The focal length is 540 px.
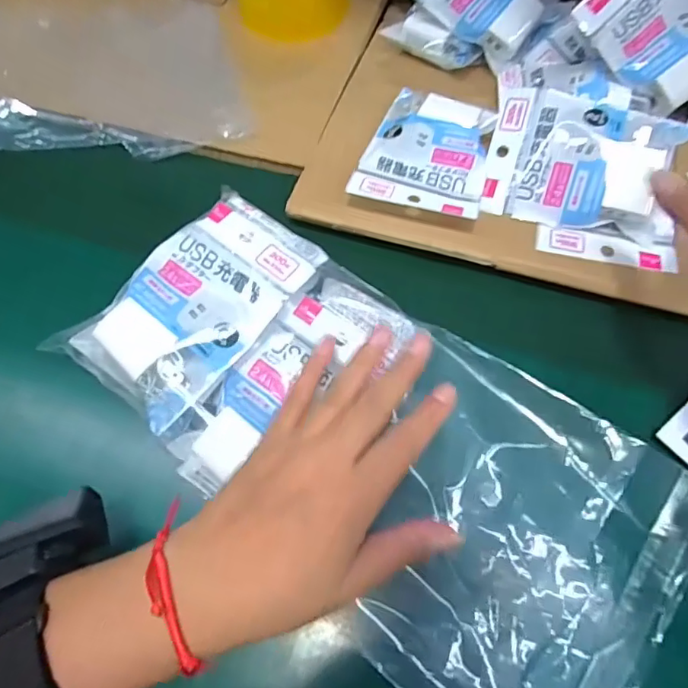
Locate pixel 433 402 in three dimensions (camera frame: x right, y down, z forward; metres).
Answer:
(0.046, 0.030, 0.284)

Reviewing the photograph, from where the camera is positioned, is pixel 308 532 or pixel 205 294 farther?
pixel 205 294

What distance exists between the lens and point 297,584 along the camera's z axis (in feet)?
0.790

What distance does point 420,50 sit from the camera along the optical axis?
0.480 meters

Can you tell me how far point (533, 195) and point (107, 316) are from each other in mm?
306

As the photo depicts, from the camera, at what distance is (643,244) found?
0.391 metres

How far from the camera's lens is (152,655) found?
251 mm

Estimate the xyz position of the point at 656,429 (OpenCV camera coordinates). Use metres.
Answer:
(0.196, 0.053, 0.345)

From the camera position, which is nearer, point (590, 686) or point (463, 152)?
point (590, 686)

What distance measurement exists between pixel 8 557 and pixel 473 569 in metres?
0.241

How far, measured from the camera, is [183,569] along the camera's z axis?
25.0 cm

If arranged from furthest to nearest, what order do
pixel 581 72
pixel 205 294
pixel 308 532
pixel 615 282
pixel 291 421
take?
pixel 581 72 → pixel 615 282 → pixel 205 294 → pixel 291 421 → pixel 308 532

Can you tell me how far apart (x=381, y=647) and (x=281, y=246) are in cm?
23.3

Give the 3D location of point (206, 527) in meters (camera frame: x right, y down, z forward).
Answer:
(-0.064, 0.085, 0.257)

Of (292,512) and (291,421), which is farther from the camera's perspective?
(291,421)

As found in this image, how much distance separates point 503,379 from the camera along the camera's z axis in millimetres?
359

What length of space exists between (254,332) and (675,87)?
0.388 meters

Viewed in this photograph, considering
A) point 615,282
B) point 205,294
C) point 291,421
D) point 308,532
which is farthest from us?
point 615,282

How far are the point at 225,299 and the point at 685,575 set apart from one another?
310mm

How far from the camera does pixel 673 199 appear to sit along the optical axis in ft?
0.944

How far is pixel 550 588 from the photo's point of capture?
0.317 metres

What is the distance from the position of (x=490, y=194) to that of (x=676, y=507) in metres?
0.241

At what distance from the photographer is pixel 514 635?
308 millimetres
